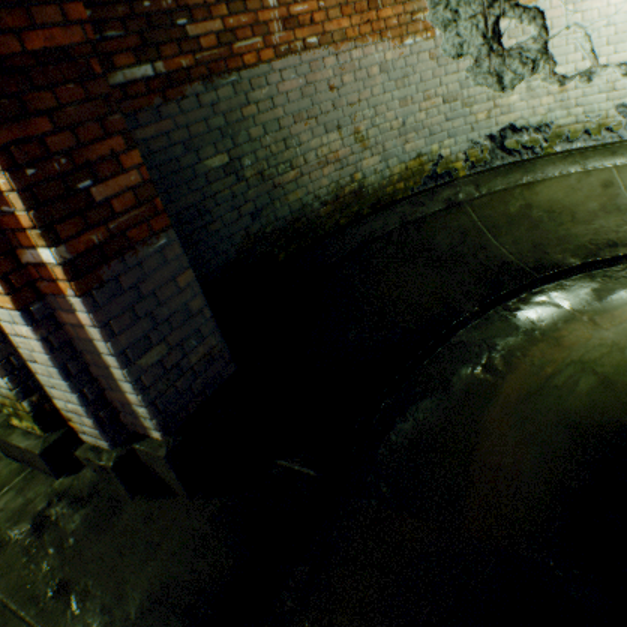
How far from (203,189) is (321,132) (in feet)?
4.34

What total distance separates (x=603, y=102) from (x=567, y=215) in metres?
1.31

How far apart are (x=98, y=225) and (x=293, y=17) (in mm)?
2603

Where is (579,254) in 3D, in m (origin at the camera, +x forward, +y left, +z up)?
(4.22, -2.53, 0.56)

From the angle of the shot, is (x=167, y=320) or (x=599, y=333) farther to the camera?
(x=599, y=333)

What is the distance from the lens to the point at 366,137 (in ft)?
15.3

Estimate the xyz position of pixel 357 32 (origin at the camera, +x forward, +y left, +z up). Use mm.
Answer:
(4220, -415, 2611)

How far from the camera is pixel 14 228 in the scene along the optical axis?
8.28 feet

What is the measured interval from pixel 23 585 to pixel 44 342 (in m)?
1.24

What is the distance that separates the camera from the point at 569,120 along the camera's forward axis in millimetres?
4834

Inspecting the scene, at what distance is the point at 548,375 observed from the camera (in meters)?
3.30

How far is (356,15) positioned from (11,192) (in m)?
3.32

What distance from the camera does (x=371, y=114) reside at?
181 inches

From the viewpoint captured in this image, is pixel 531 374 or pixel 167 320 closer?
pixel 167 320

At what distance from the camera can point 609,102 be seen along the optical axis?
462 cm

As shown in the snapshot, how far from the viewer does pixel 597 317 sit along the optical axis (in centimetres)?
363

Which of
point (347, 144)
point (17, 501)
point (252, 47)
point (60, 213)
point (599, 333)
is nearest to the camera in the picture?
point (60, 213)

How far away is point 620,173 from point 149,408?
16.6ft

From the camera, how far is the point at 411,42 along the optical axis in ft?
14.5

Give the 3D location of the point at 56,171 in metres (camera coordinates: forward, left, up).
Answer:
(2.42, 1.20, 0.68)

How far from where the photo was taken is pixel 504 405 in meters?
3.20

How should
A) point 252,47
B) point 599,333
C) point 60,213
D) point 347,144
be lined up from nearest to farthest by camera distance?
point 60,213 < point 599,333 < point 252,47 < point 347,144

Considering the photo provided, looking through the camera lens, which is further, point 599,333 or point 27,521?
point 599,333
